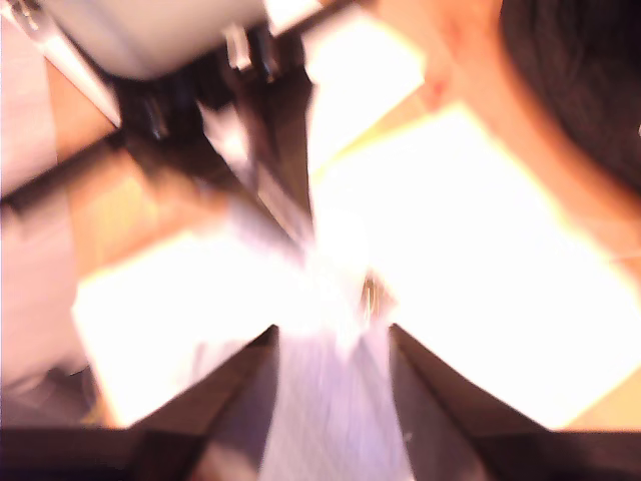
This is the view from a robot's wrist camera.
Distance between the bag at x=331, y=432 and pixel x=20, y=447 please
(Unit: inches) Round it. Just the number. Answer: 8
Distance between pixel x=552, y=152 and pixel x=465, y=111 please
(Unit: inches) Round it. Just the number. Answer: 3
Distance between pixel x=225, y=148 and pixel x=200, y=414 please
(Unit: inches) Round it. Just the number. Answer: 4
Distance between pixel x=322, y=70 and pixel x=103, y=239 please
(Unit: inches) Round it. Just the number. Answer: 8
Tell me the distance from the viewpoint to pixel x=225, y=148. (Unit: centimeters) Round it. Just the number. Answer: 17
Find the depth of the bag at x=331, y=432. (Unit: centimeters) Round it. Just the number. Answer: 25
